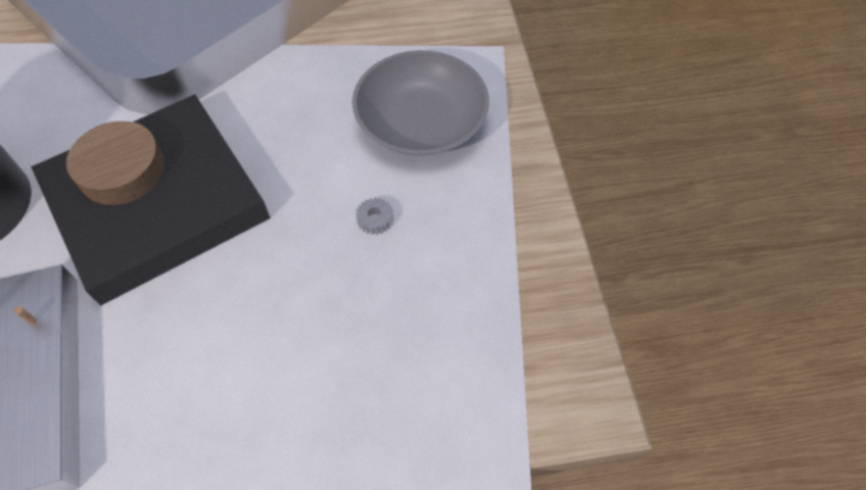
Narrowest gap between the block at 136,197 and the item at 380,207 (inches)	2.1 inches
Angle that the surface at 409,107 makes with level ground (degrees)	0 deg
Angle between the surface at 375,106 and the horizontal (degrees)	37 deg
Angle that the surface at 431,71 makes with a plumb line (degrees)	45 deg
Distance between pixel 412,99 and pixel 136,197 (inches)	7.5 inches
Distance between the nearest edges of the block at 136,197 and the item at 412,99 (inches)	3.0 inches
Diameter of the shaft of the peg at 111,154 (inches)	2.1 inches
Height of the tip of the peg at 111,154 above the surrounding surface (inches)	0.6 inches
